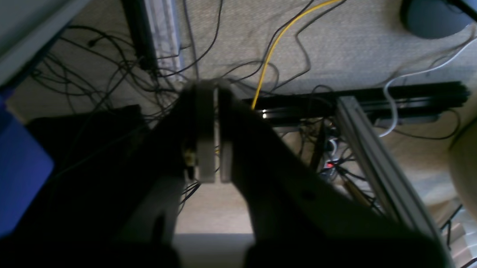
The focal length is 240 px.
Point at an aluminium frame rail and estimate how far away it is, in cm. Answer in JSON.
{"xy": [377, 162], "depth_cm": 59.6}
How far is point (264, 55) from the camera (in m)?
0.70
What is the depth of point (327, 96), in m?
0.79
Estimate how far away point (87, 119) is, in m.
0.86
